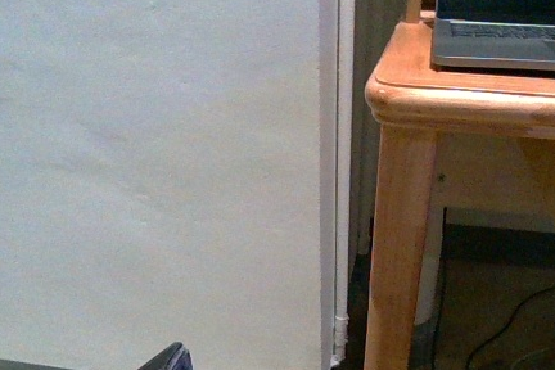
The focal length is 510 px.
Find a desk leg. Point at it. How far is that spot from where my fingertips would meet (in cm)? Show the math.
Where the fingertips would meet: pixel (392, 366), depth ≈ 10.2 cm
Desk leg: pixel (406, 149), depth ≈ 34.4 cm
Ahead = object depth - fingertip depth = 34.4 - 10.2 = 24.2 cm
Right of the fingertips ≈ 3.1 cm
Down from the fingertips ≈ -9.4 cm
Total distance = √(ahead² + right² + down²) = √(24.2² + 3.1² + (-9.4)²) = 26.1 cm
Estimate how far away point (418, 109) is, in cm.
31.1
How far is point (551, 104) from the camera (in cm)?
29.9
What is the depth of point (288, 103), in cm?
64.1
